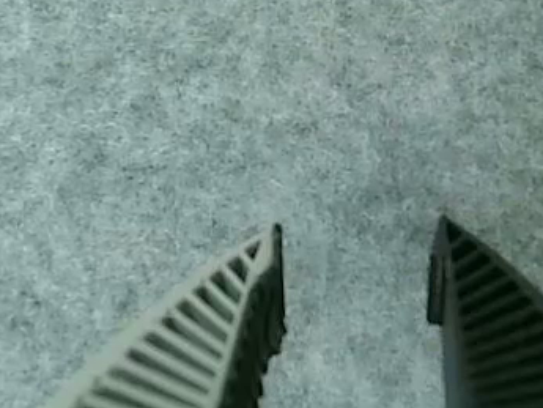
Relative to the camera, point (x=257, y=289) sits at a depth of 11.6 centimeters.
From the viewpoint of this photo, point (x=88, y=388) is 9.5 centimeters away.
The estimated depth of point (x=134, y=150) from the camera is 18.9 centimeters.
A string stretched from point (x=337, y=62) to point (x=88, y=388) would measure 12.1 centimeters.
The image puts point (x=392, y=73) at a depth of 19.1 centimeters.
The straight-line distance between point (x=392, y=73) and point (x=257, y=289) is 9.6 centimeters.
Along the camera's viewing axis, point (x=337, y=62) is 19.1 centimeters out.
